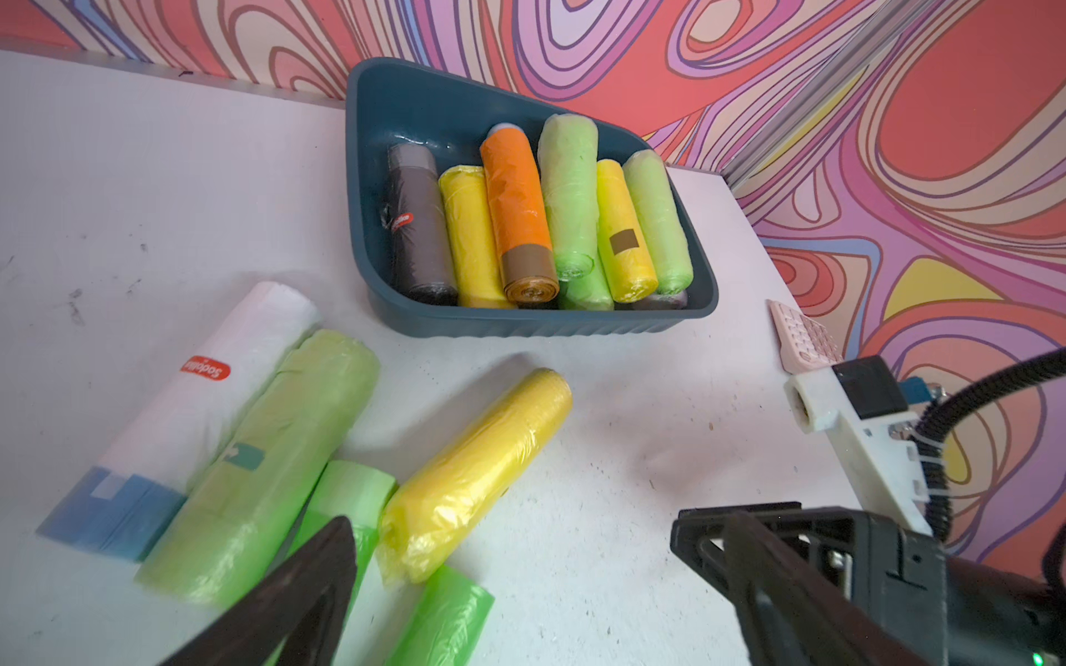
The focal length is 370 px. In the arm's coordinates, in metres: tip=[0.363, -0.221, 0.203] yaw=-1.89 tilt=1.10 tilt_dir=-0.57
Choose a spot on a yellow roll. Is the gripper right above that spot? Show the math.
Yellow roll: pixel (438, 505)
Going straight down, the gripper lands at: (422, 561)
Gap right in the image: about 0.005 m
Gap up in the image: about 0.026 m
Image right, in the arm's axes = (cos(yaw), sin(yaw)) = (cos(-1.89), sin(-1.89)) = (-0.314, -0.949)
Image up, in the arm's axes = (-sin(yaw), cos(yaw)) = (0.949, -0.314)
Move = gap right * image right + gap up * image up = 0.005 * (-0.314, -0.949) + 0.026 * (0.949, -0.314) = (0.023, -0.013) m
Target = tip + move = (0.363, -0.221) + (0.023, -0.013) = (0.386, -0.234) m
Length of the move = sqrt(0.023^2 + (-0.013)^2) = 0.026 m
Lined up (within 0.02 m)? 0.026 >= 0.02, so no
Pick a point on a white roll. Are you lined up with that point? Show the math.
White roll: pixel (112, 516)
Going straight down, the gripper lands at: (422, 561)
Gap right in the image: about -0.135 m
Gap up in the image: about 0.014 m
Image right, in the arm's axes = (cos(yaw), sin(yaw)) = (cos(-1.89), sin(-1.89)) = (-0.314, -0.949)
Image up, in the arm's axes = (-sin(yaw), cos(yaw)) = (0.949, -0.314)
Move = gap right * image right + gap up * image up = -0.135 * (-0.314, -0.949) + 0.014 * (0.949, -0.314) = (0.056, 0.124) m
Target = tip + move = (0.363, -0.221) + (0.056, 0.124) = (0.419, -0.097) m
Length of the move = sqrt(0.056^2 + 0.124^2) = 0.136 m
Lined up (within 0.02 m)? 0.136 >= 0.02, so no
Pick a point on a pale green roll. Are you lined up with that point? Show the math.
Pale green roll: pixel (645, 170)
Going straight down, the gripper lands at: (422, 561)
Gap right in the image: about 0.171 m
Gap up in the image: about 0.338 m
Image right, in the arm's axes = (cos(yaw), sin(yaw)) = (cos(-1.89), sin(-1.89)) = (-0.314, -0.949)
Image up, in the arm's axes = (-sin(yaw), cos(yaw)) = (0.949, -0.314)
Move = gap right * image right + gap up * image up = 0.171 * (-0.314, -0.949) + 0.338 * (0.949, -0.314) = (0.267, -0.268) m
Target = tip + move = (0.363, -0.221) + (0.267, -0.268) = (0.630, -0.489) m
Length of the move = sqrt(0.267^2 + (-0.268)^2) = 0.378 m
Lined up (within 0.02 m)? 0.378 >= 0.02, so no
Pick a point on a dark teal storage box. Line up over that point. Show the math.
Dark teal storage box: pixel (412, 102)
Going straight down, the gripper lands at: (422, 561)
Gap right in the image: about -0.067 m
Gap up in the image: about 0.356 m
Image right, in the arm's axes = (cos(yaw), sin(yaw)) = (cos(-1.89), sin(-1.89)) = (-0.314, -0.949)
Image up, in the arm's axes = (-sin(yaw), cos(yaw)) = (0.949, -0.314)
Move = gap right * image right + gap up * image up = -0.067 * (-0.314, -0.949) + 0.356 * (0.949, -0.314) = (0.359, -0.048) m
Target = tip + move = (0.363, -0.221) + (0.359, -0.048) = (0.722, -0.269) m
Length of the move = sqrt(0.359^2 + (-0.048)^2) = 0.362 m
Lined up already (within 0.02 m)? 0.362 >= 0.02, so no
